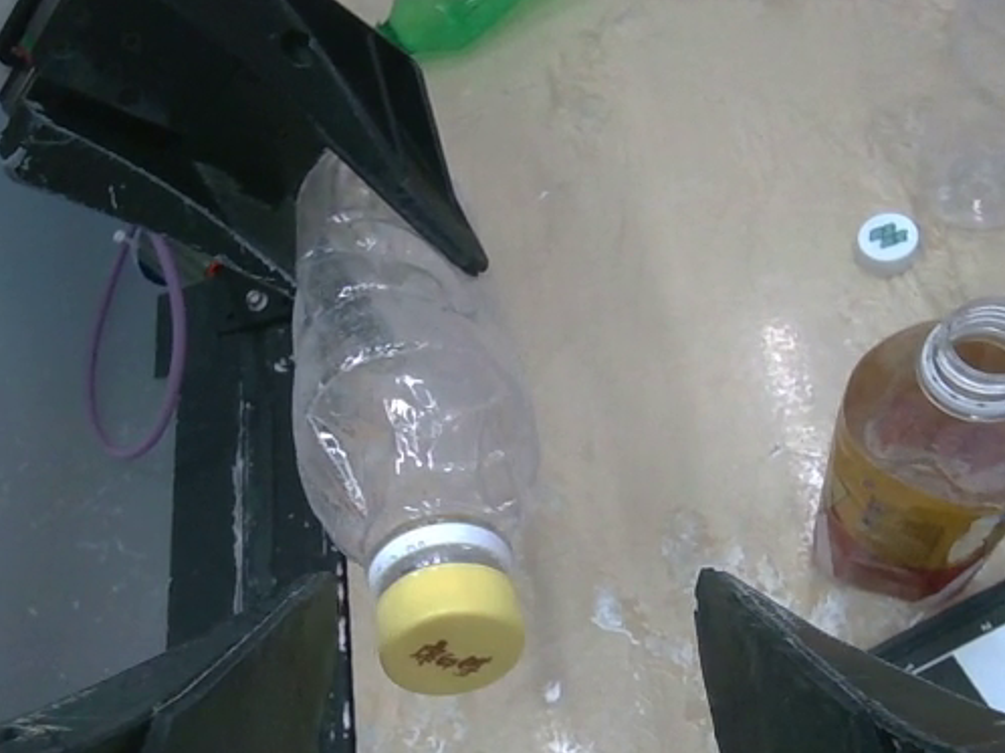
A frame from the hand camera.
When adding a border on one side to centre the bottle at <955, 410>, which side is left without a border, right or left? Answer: left
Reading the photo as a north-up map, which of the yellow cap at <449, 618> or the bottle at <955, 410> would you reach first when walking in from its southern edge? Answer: the yellow cap
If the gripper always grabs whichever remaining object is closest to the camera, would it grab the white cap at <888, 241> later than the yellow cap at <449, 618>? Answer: yes
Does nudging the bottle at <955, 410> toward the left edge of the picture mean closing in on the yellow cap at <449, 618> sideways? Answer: yes
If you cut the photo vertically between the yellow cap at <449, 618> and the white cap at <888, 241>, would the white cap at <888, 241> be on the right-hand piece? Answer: yes
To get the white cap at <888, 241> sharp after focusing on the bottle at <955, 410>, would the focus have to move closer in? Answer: no
